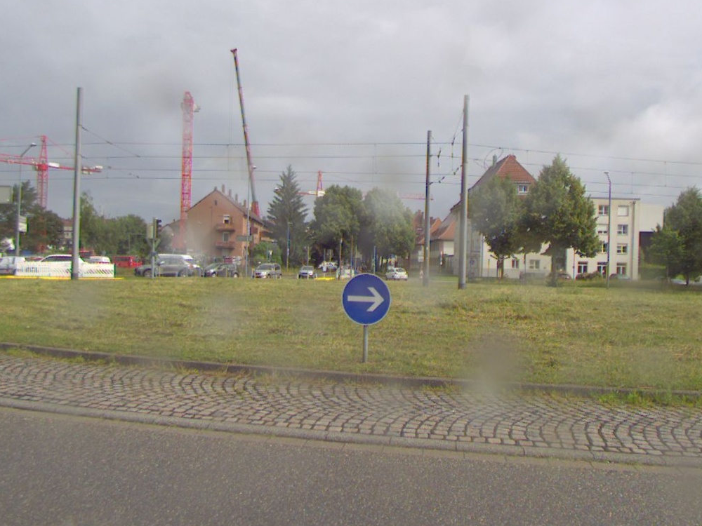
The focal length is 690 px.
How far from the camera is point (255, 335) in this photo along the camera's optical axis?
951 cm

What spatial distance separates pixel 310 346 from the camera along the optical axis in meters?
8.42

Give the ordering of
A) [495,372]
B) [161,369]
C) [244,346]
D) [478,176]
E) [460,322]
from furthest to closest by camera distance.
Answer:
[478,176] → [460,322] → [244,346] → [161,369] → [495,372]

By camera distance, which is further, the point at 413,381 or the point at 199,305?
the point at 199,305

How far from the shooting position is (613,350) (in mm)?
9100

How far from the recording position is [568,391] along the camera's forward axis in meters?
7.02

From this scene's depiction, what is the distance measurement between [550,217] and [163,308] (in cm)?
5702

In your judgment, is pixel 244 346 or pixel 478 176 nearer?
pixel 244 346

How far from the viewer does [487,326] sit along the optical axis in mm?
11039

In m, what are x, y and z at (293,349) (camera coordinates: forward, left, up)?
(8.26, 0.69, -1.00)

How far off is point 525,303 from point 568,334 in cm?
561

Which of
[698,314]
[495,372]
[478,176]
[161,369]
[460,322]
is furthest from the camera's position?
[478,176]

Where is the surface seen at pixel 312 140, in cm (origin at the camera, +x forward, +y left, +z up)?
(808, 46, 138)

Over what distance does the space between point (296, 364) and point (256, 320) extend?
3.29 m

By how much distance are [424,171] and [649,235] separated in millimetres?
32214

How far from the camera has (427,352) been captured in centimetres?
829

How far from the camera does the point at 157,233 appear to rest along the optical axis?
40.3 m

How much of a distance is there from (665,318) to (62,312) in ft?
36.3

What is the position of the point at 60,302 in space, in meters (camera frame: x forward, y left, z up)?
(13.65, 5.84, -0.77)

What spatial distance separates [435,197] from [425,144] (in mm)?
32929

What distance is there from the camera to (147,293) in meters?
16.1

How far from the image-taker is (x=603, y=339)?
1016 cm

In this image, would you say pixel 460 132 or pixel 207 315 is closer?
pixel 207 315
